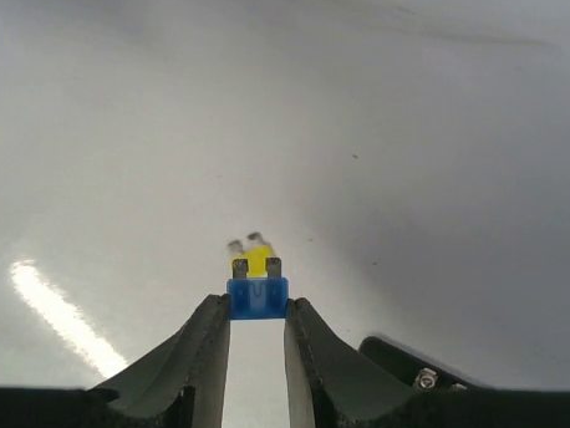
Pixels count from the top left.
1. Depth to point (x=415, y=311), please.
~0.214 meters.
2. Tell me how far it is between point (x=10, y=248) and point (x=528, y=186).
~0.235 meters.
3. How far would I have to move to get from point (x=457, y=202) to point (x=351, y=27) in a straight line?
~0.088 meters.
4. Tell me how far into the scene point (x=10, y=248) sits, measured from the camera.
~0.224 meters.
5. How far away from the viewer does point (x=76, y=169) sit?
~0.223 meters.
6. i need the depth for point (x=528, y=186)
~0.213 meters.
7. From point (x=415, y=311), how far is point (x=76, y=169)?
~0.166 meters.
